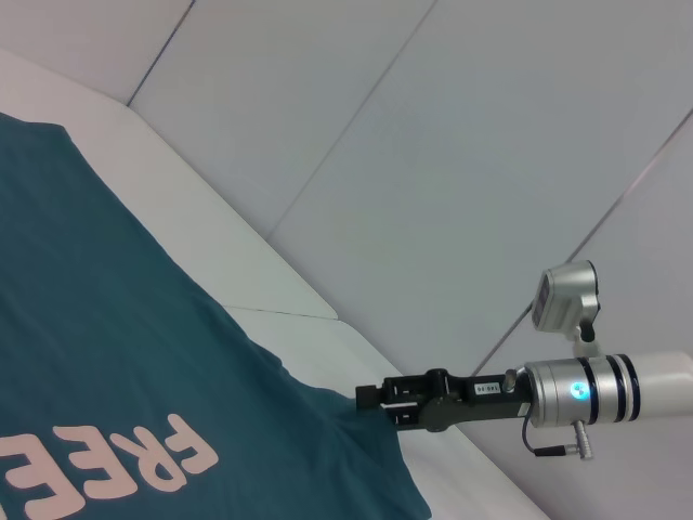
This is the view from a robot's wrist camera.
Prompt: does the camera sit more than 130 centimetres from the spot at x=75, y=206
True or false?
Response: False.

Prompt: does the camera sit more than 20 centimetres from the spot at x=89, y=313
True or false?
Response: True.

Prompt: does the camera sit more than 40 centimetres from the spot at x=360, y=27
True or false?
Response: True.

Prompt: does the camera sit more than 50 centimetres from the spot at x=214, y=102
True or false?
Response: True.

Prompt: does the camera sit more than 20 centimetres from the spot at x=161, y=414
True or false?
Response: True.

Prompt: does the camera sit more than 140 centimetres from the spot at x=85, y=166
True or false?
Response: False.

